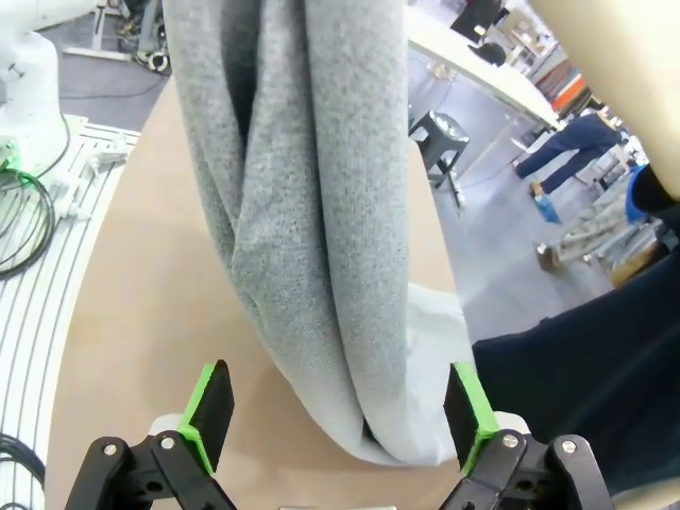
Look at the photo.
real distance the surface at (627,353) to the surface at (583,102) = 4749 mm.
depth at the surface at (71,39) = 1740 mm.
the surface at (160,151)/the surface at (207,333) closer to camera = The surface at (207,333).
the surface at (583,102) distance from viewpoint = 3755 mm.
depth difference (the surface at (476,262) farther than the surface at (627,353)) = 1831 mm.
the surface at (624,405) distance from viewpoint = 377 mm.
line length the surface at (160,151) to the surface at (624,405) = 768 mm.
